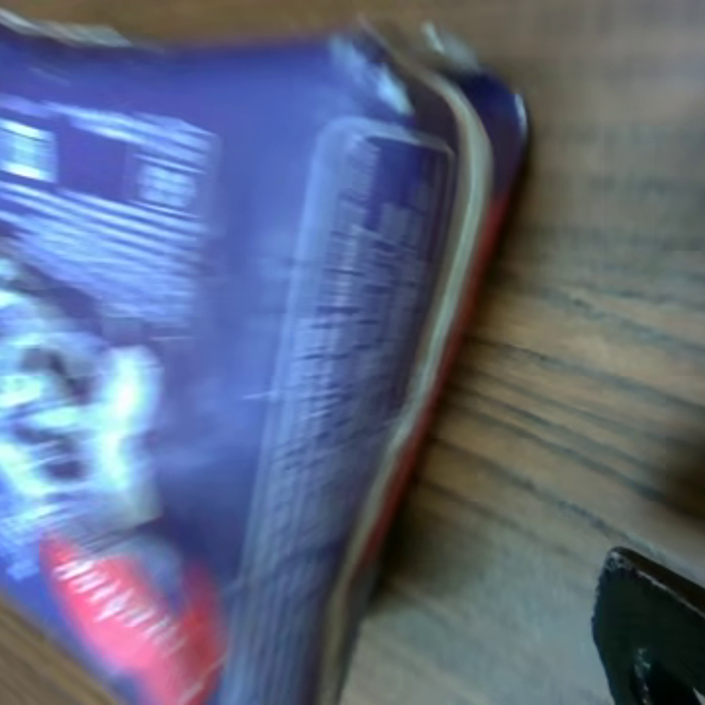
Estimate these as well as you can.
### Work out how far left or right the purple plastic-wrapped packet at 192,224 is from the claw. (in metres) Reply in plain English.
Lining my fingers up with the purple plastic-wrapped packet at 192,224 takes a sideways move of 0.013m to the left.

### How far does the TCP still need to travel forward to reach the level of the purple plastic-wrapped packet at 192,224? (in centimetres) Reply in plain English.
In the gripper's forward direction, the gap from the tips to the purple plastic-wrapped packet at 192,224 measures 1.9cm.

